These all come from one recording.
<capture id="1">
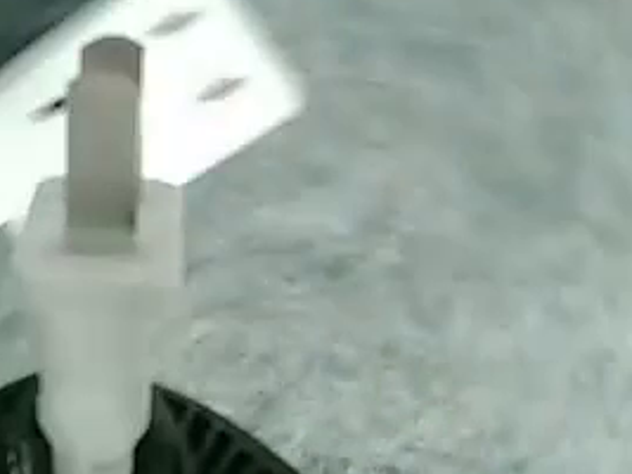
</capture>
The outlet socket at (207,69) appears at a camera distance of 160 mm.
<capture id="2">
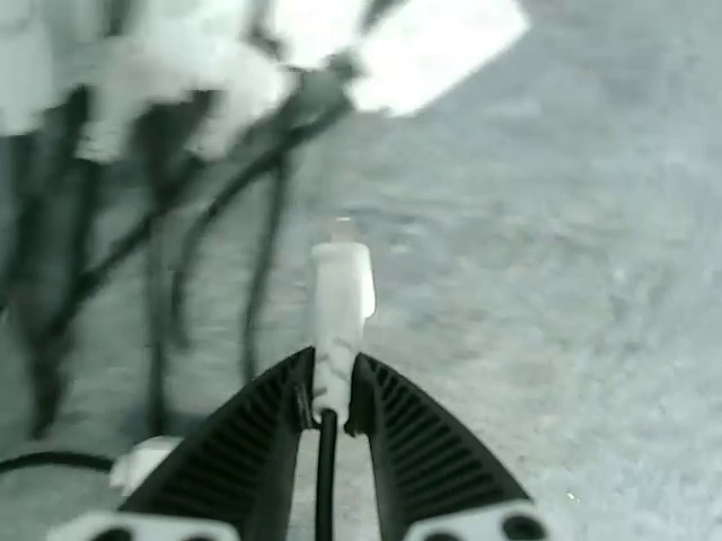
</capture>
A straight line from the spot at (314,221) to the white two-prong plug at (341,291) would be 68 mm long.
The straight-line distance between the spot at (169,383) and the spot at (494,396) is 131 mm.
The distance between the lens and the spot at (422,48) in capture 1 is 181 mm.
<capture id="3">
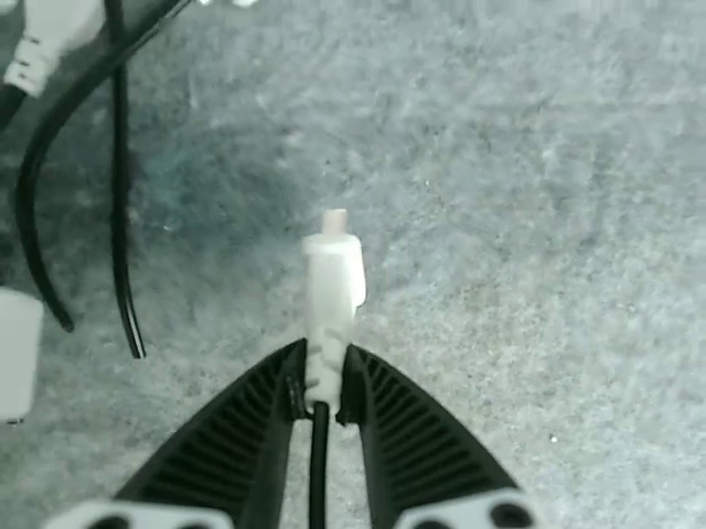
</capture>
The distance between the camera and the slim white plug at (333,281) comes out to 126 mm.
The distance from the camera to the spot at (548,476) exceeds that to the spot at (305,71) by 28 mm.
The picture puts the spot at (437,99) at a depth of 157 mm.
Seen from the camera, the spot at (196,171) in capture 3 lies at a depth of 159 mm.
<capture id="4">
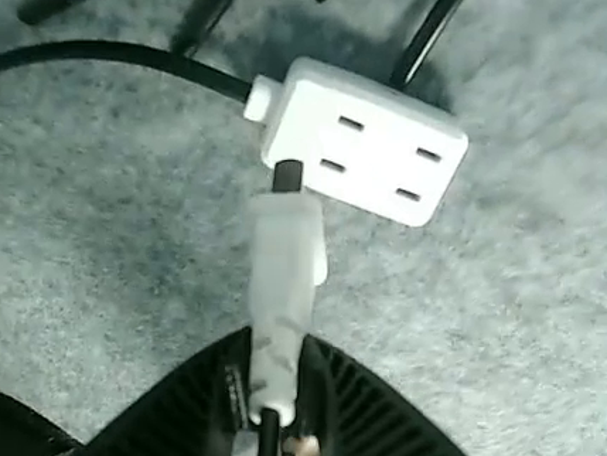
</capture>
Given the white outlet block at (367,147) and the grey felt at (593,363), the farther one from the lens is the grey felt.
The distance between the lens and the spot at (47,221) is 202 mm.
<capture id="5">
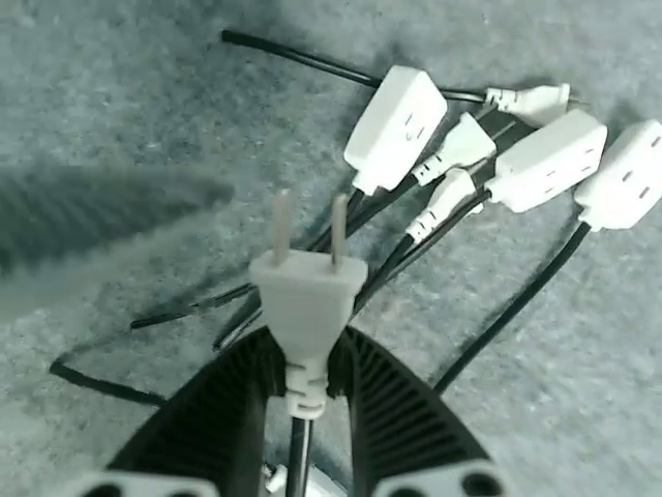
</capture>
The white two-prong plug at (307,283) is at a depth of 109 mm.
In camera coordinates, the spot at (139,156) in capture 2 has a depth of 182 mm.
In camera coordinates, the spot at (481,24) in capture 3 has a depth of 153 mm.
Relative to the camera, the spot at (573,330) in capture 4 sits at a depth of 217 mm.
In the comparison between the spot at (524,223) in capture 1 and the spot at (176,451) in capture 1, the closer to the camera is the spot at (176,451) in capture 1.
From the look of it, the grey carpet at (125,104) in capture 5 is 215 mm from the camera.
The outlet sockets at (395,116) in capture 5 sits 200 mm from the camera.
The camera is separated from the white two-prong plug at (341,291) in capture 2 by 127 mm.
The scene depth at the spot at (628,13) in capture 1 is 185 mm.
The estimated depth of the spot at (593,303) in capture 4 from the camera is 210 mm.
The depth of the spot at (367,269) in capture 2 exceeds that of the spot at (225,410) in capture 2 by 33 mm.
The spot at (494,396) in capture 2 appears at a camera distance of 206 mm.
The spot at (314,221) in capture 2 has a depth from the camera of 189 mm.
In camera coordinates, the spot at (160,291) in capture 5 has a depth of 221 mm.
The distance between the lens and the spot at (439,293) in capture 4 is 211 mm.
